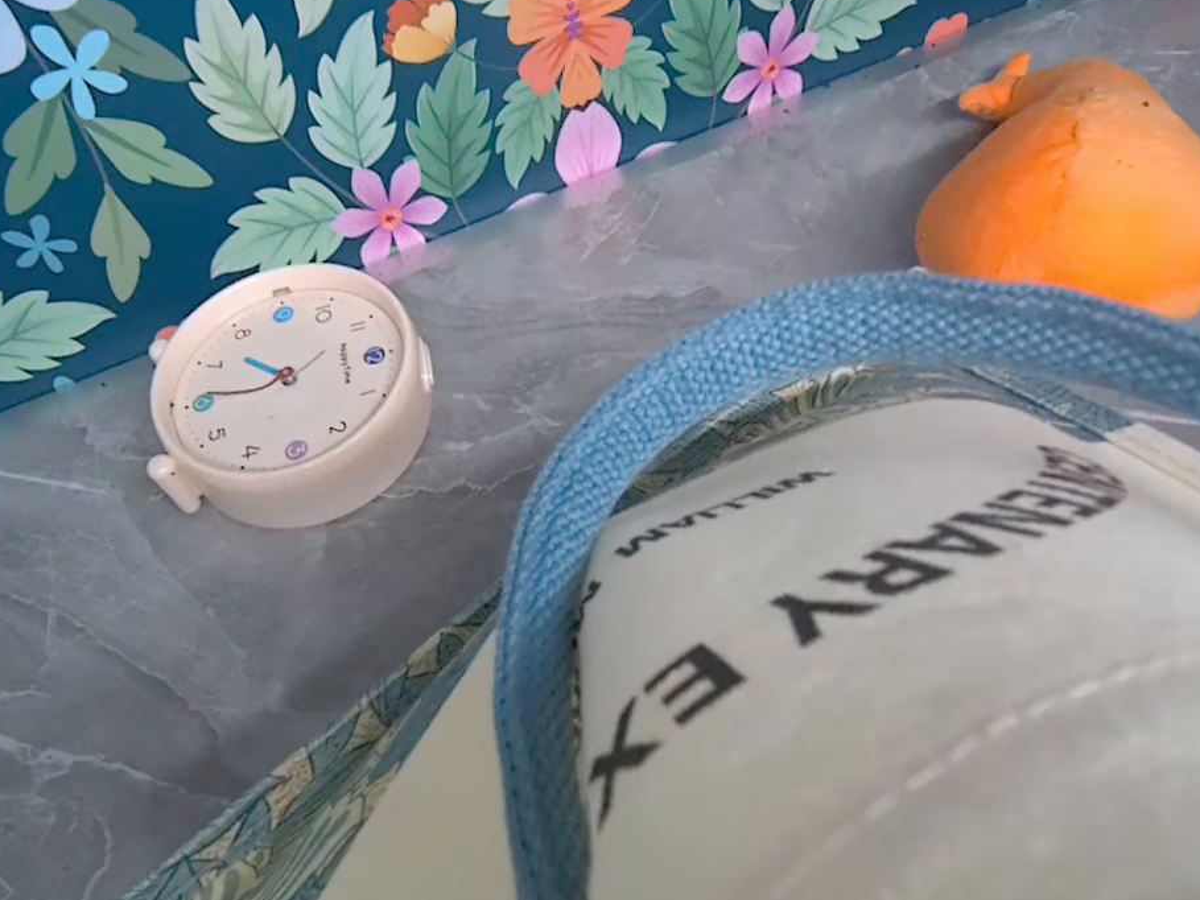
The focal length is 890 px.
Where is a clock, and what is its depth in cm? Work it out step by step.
Location: (299, 371)
Edge pixels: (151, 391), (430, 400)
Apparent size = √((430 - 151)² + (400 - 391)²) = 279 px
Physical size ≈ 13.1 cm
Depth = focal length · physical size / apparent size = 890 · 13.1 / 279 = 41.8 cm
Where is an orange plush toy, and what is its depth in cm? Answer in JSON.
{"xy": [1091, 201], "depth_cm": 35.0}
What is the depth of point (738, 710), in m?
0.09
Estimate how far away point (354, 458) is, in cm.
39.6
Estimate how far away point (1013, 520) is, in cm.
10.2
